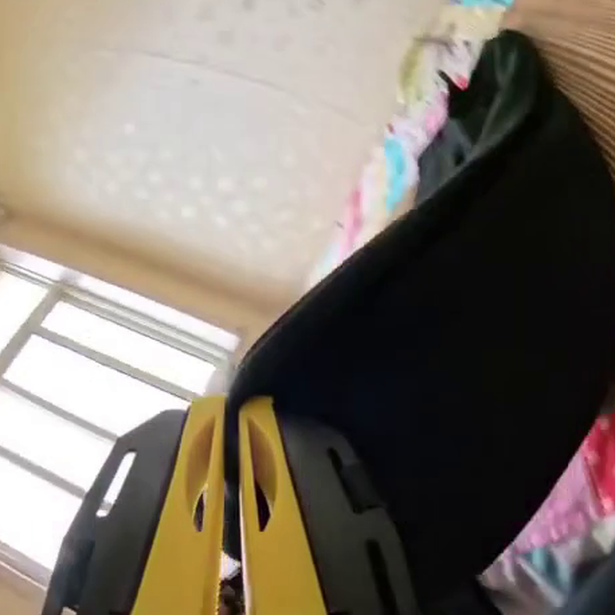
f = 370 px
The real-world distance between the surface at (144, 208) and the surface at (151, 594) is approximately 7.8 feet.
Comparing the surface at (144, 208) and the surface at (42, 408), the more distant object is the surface at (144, 208).
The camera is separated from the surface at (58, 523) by 4.5 feet.
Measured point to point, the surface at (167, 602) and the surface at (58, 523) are 6.7 feet apart.
